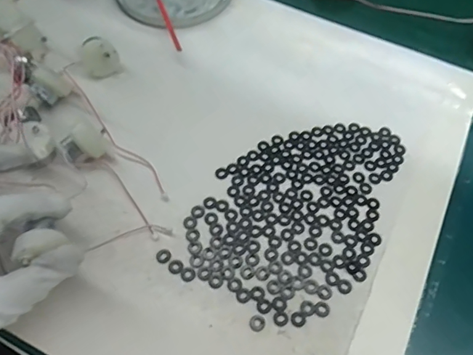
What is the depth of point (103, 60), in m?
0.396
